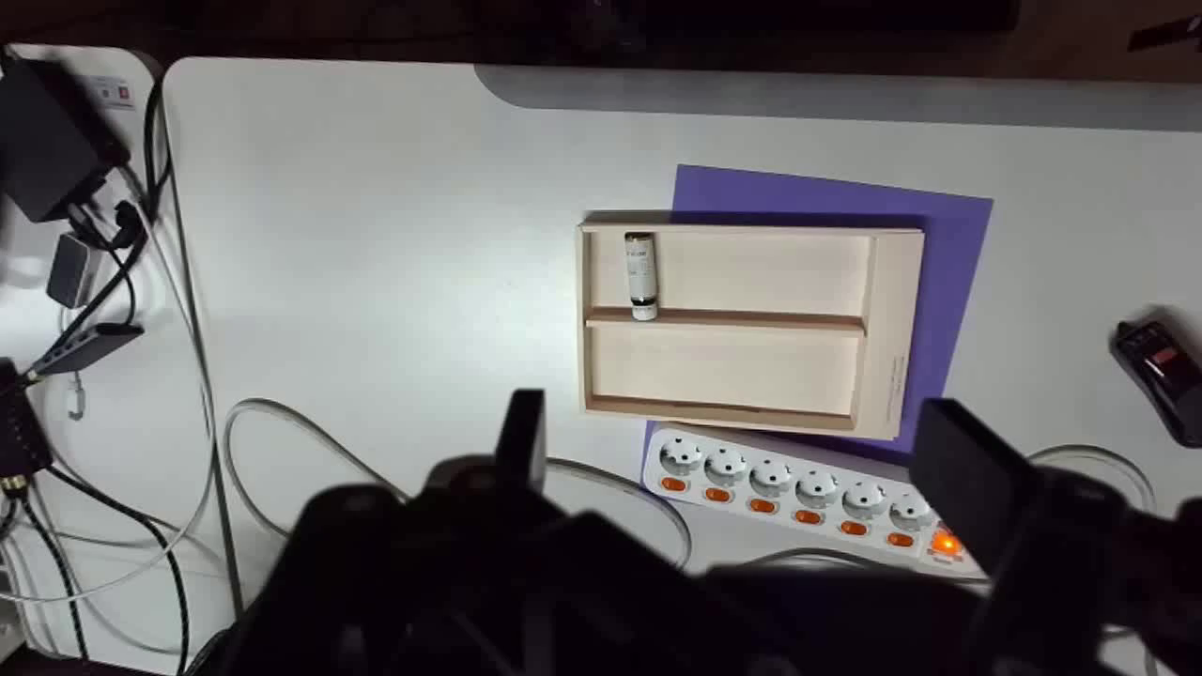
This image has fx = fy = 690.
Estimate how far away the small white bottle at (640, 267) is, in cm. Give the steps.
Physical size ≈ 8.0 cm
Edges: (639, 233), (644, 320)
Size in pixels = √((644 - 639)² + (320 - 233)²) = 87 px
Depth = focal length × physical size / size in pixels = 690 × 8.0 / 87 = 63.4 cm
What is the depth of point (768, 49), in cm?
128.5
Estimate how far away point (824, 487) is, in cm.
63.6
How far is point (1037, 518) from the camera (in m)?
0.101
